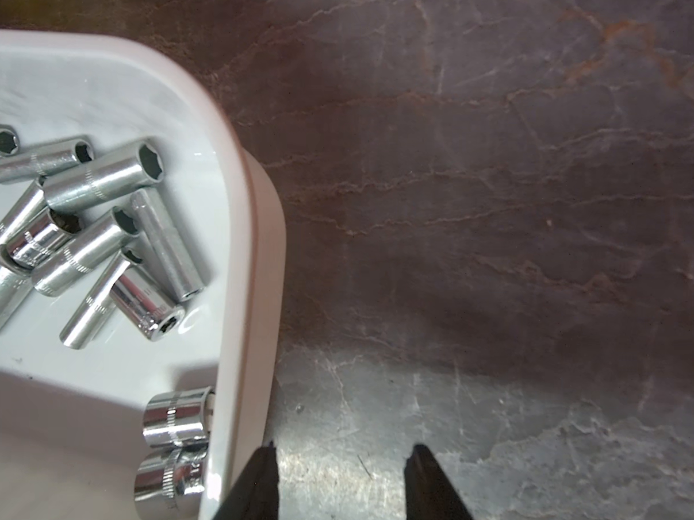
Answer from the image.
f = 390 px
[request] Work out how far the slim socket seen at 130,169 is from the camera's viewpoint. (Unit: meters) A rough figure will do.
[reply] About 0.16 meters.
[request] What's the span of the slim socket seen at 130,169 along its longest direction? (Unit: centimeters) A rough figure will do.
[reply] About 5 centimeters.
